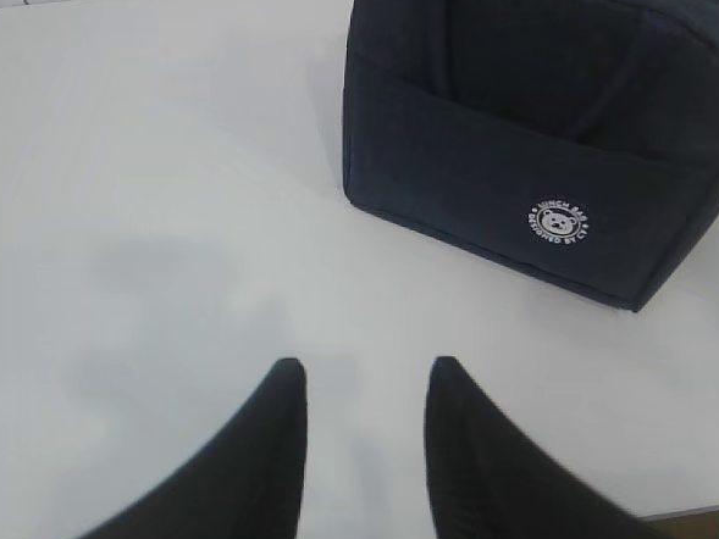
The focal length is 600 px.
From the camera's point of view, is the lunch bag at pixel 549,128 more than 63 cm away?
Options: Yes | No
No
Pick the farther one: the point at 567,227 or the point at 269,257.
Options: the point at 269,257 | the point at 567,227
the point at 269,257
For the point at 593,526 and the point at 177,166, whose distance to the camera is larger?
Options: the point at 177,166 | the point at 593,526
the point at 177,166
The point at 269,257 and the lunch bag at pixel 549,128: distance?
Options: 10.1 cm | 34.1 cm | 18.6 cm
18.6 cm
